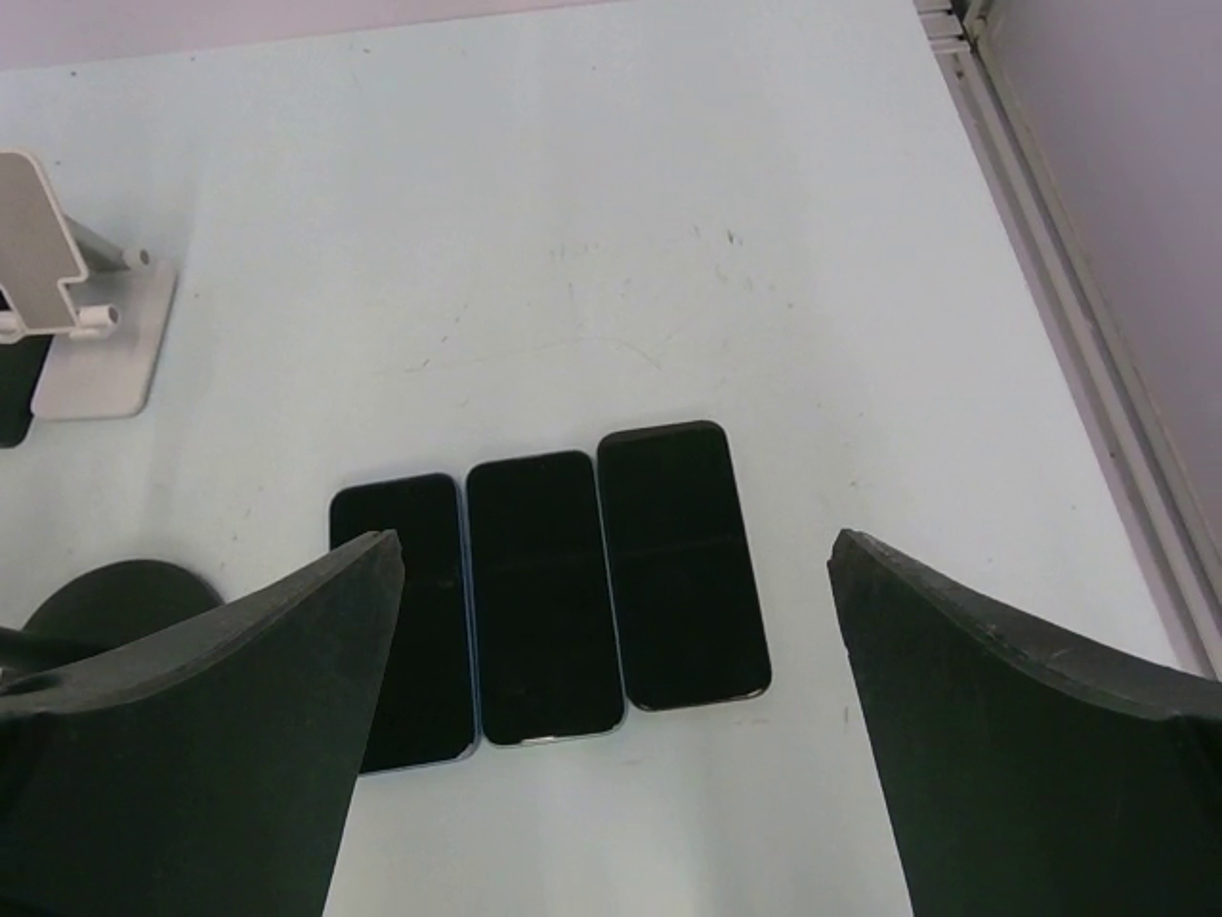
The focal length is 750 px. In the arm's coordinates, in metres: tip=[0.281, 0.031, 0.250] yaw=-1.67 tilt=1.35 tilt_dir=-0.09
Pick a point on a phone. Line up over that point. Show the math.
Phone: pixel (694, 640)
Spot straight below the gripper: (651, 715)
Offset right in the image ≈ 0.022 m
Offset up in the image ≈ 0.033 m
Image right, in the arm's axes = (cos(yaw), sin(yaw)) = (cos(-1.67), sin(-1.67)) = (-0.099, -0.995)
Image up, in the arm's axes = (-sin(yaw), cos(yaw)) = (0.995, -0.099)
Move = offset right × image right + offset up × image up = 0.022 × (-0.099, -0.995) + 0.033 × (0.995, -0.099) = (0.031, -0.025) m
Target = tip + move = (0.281, 0.031) + (0.031, -0.025) = (0.312, 0.006) m
Length of the move = √(0.031² + (-0.025)²) = 0.040 m
Already lined up (within 0.02 m)? 0.040 ≥ 0.02, so no
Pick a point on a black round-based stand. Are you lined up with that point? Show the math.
Black round-based stand: pixel (121, 602)
Spot straight below the gripper: (651, 715)
Offset right in the image ≈ -0.267 m
Offset up in the image ≈ 0.054 m
Image right, in the arm's axes = (cos(yaw), sin(yaw)) = (cos(-1.67), sin(-1.67)) = (-0.099, -0.995)
Image up, in the arm's axes = (-sin(yaw), cos(yaw)) = (0.995, -0.099)
Move = offset right × image right + offset up × image up = -0.267 × (-0.099, -0.995) + 0.054 × (0.995, -0.099) = (0.080, 0.260) m
Target = tip + move = (0.281, 0.031) + (0.080, 0.260) = (0.361, 0.291) m
Length of the move = √(0.080² + 0.260²) = 0.272 m
Lined up (within 0.02 m)? 0.272 ≥ 0.02, so no
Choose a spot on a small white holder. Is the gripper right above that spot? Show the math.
Small white holder: pixel (44, 281)
Spot straight below the gripper: (651, 715)
Offset right in the image ≈ -0.316 m
Offset up in the image ≈ 0.212 m
Image right, in the arm's axes = (cos(yaw), sin(yaw)) = (cos(-1.67), sin(-1.67)) = (-0.099, -0.995)
Image up, in the arm's axes = (-sin(yaw), cos(yaw)) = (0.995, -0.099)
Move = offset right × image right + offset up × image up = -0.316 × (-0.099, -0.995) + 0.212 × (0.995, -0.099) = (0.242, 0.293) m
Target = tip + move = (0.281, 0.031) + (0.242, 0.293) = (0.523, 0.324) m
Length of the move = √(0.242² + 0.293²) = 0.380 m
Lined up (within 0.02 m)? 0.380 ≥ 0.02, so no
